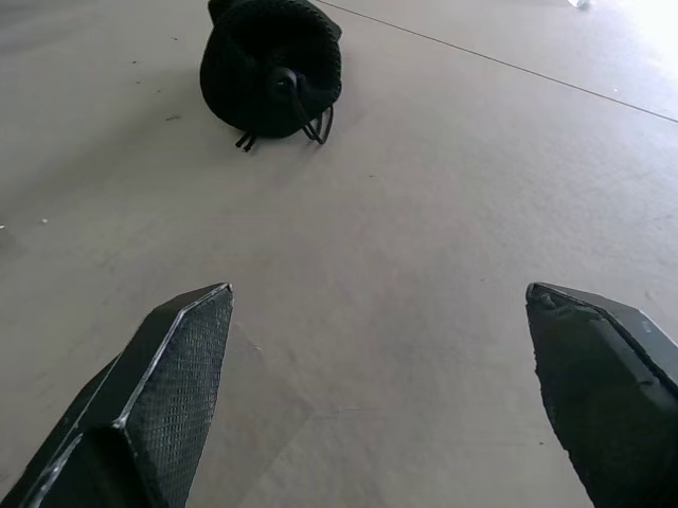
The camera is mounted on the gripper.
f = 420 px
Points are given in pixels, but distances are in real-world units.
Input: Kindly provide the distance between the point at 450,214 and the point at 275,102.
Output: Estimated: 10.4 centimetres.
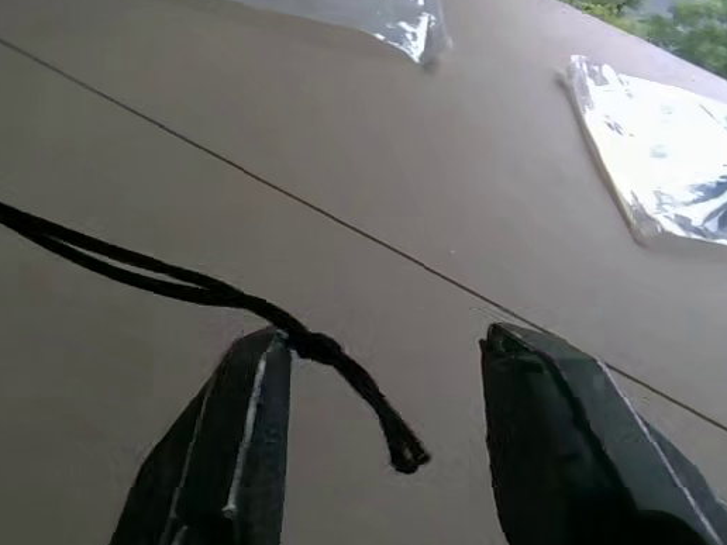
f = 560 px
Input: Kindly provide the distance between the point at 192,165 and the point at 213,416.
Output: Estimated: 18.1 centimetres.
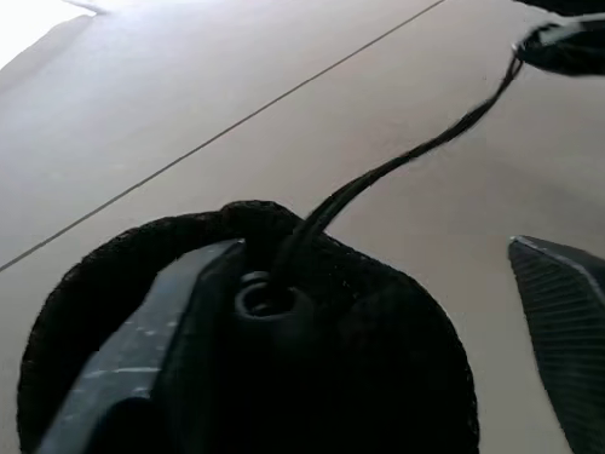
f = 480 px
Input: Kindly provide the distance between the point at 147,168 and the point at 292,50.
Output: Estimated: 14.6 centimetres.
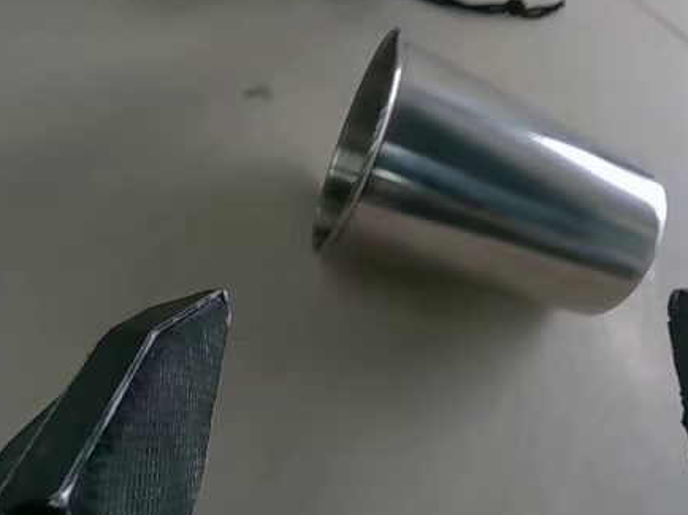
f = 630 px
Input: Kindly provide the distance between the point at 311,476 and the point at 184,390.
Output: Estimated: 5.2 centimetres.
